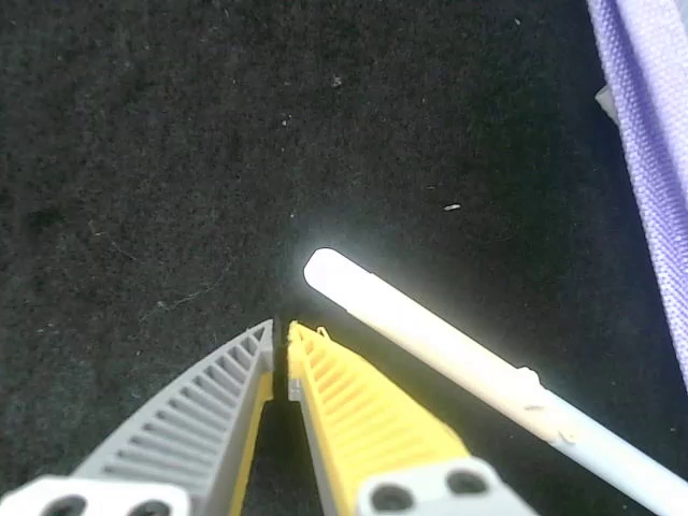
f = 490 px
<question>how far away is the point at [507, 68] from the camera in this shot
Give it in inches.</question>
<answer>5.9 inches</answer>
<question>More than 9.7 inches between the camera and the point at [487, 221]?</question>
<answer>no</answer>
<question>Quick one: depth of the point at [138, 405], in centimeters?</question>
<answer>13.5 centimeters</answer>
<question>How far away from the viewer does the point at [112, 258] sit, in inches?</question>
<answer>5.4 inches</answer>
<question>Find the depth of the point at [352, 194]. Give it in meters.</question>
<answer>0.143 meters</answer>
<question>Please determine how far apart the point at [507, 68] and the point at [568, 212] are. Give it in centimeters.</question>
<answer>4.7 centimeters</answer>
